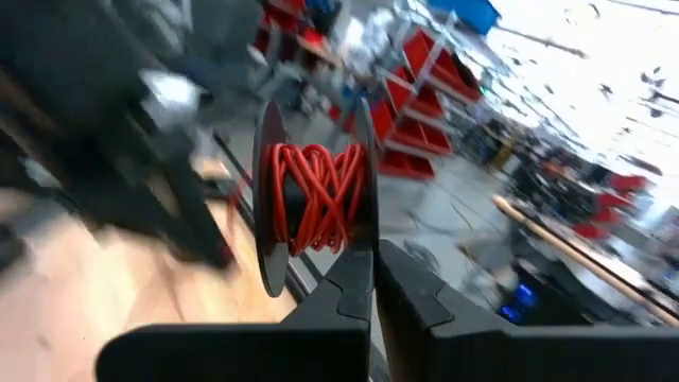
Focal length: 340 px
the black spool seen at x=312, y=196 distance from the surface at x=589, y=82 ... 4.96m
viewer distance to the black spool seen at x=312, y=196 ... 0.12m
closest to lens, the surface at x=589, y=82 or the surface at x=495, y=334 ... the surface at x=495, y=334
